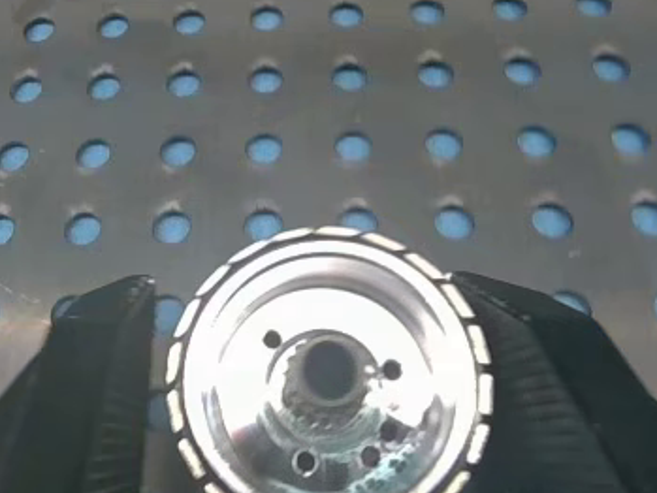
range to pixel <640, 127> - 15 cm
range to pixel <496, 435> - 9 cm
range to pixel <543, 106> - 15 cm
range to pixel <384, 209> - 14 cm
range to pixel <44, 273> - 13 cm
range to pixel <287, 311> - 10 cm
